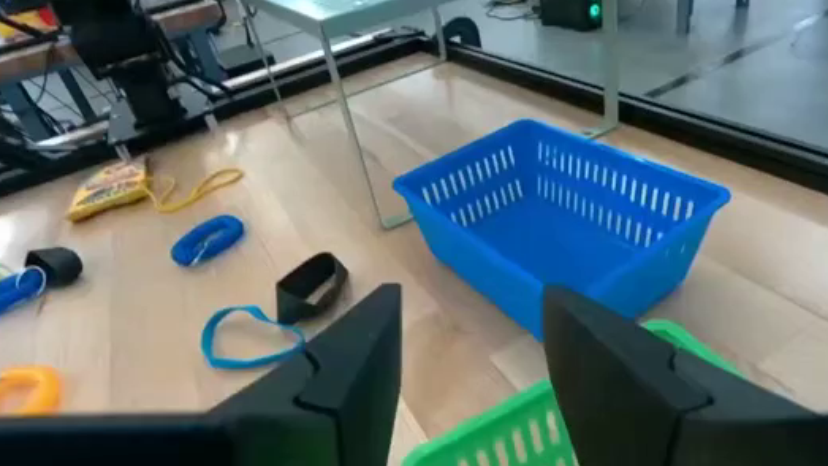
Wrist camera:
[request] What's the grasp width for the small black clip at pixel (322, 268), in m?
[reply] 0.047 m
[request] how wide the blue plastic basket at pixel (543, 208) is, in m?
[reply] 0.169 m
[request] the depth at the small black clip at pixel (322, 268), in m?
[reply] 0.332 m
[request] Who is nearer to the camera, the blue plastic basket at pixel (543, 208) or the green basket at pixel (501, 462)?
[reply] the green basket
